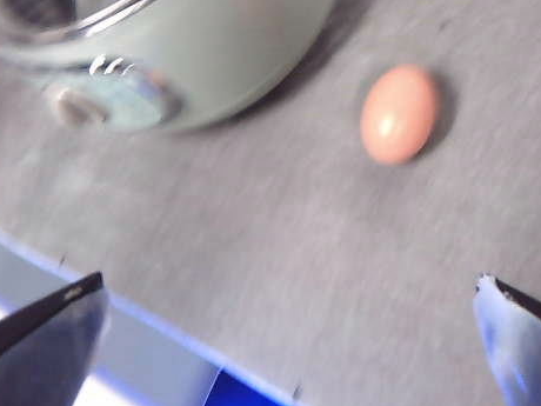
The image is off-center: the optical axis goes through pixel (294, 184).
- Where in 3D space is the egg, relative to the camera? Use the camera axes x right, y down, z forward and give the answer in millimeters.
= 62, -40, 306
